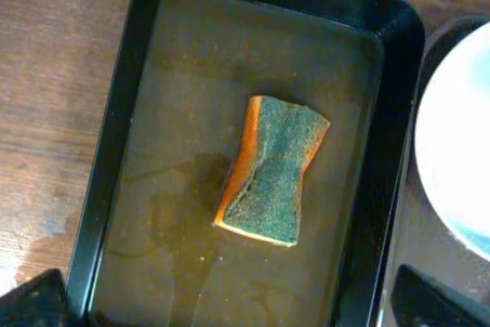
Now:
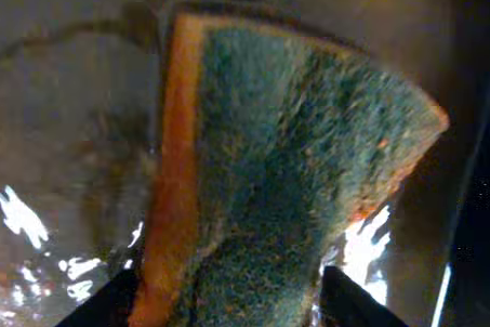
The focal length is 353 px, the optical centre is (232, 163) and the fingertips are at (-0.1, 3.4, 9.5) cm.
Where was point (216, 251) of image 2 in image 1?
[262, 163]
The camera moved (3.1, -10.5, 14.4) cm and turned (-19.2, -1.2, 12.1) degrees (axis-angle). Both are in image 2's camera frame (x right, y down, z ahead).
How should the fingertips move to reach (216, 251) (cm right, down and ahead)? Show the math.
In image 1: (262, 163)
Lens distortion: small
Corrected for the turn = (262, 163) rotated by (19.2, 1.2, -12.1) degrees = (258, 33)
Parallax in y = 33 - 251 = -218 px
Pixels from centre = 33 - 163 = -130 px
Depth = (focal length × move down - pixels from centre × move ahead) / parallax = (353 × (-10.5) - (-130) × 14.4) / (-218) = (-3706.5 - (-1872)) / (-218) = -1834.5 / (-218) = 8.4 cm
Right of the camera = (x - centre x) × depth / focal length = (216 - 232) × 8.4 / 353 = -0.4 cm
Down from the camera = (y - centre y) × depth / focal length = (251 - 163) × 8.4 / 353 = 2.1 cm
Offset = (right, down, depth) - fingertips = (-0.4, 2.1, 8.4) - (-0.1, 3.4, 9.5) = (-0.3, -1.3, -1.1) cm
Is that point where the fingertips would close? maybe
